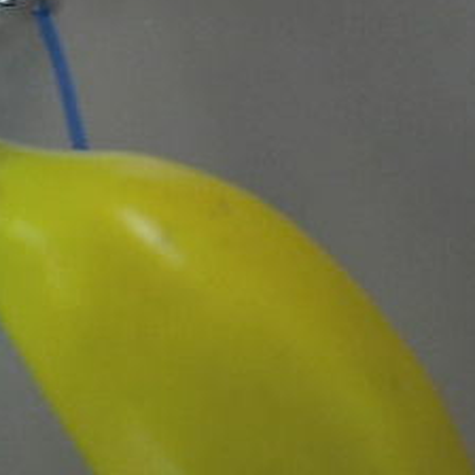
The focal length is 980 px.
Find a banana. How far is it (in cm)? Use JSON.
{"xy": [270, 444], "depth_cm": 9.9}
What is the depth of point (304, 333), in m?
0.10
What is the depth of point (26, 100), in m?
0.58
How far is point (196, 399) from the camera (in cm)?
10.1
